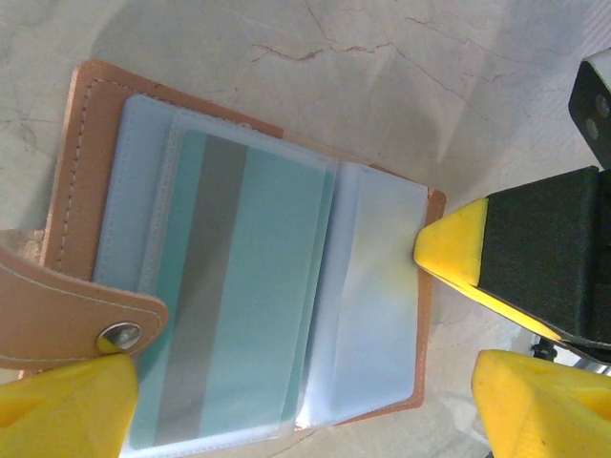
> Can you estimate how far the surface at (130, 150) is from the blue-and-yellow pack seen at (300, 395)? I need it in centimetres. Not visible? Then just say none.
none
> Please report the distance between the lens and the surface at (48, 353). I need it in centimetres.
~7.7 cm
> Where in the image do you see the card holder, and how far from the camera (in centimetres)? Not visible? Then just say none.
(81, 181), 8.7 cm
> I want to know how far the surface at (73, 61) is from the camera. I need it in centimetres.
~8.7 cm
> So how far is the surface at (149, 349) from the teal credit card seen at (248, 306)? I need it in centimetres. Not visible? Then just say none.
~2.9 cm
